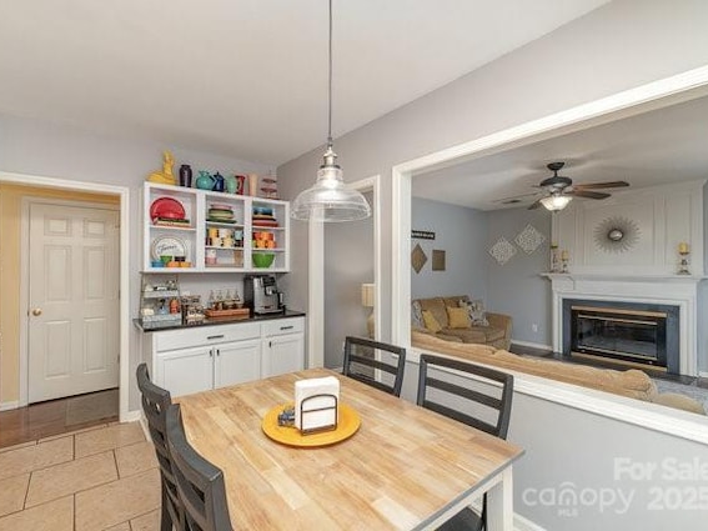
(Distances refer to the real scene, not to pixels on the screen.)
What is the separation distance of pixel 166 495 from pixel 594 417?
74.4 inches

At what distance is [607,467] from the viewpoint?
61.2 inches

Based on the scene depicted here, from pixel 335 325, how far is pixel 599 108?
3397mm

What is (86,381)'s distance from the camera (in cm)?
355

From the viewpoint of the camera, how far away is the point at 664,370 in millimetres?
4658

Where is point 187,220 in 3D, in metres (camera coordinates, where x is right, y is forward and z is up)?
(-1.59, 3.21, 0.43)

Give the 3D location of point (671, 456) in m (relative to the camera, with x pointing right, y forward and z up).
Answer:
(1.26, 1.40, -0.76)

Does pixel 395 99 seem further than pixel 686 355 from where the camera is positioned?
No

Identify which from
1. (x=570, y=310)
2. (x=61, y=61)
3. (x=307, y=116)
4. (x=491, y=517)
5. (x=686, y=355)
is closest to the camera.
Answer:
(x=491, y=517)

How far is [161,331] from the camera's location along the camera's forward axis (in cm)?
267

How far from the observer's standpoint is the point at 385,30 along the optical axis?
1.71 meters

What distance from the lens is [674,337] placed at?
4605 mm

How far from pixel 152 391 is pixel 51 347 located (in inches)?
130

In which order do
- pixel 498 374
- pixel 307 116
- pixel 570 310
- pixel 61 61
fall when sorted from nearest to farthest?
pixel 498 374
pixel 61 61
pixel 307 116
pixel 570 310

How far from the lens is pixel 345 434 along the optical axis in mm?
1262

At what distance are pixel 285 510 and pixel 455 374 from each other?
147cm

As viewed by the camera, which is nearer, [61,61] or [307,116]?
[61,61]

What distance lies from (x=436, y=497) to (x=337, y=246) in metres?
3.49

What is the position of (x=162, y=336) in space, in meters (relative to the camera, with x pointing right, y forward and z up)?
(-1.53, 2.67, -0.57)

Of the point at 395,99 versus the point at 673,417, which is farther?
the point at 395,99

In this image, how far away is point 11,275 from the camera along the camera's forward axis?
3.19 m

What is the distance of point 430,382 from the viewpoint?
5.50 ft

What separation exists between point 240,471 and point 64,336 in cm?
357
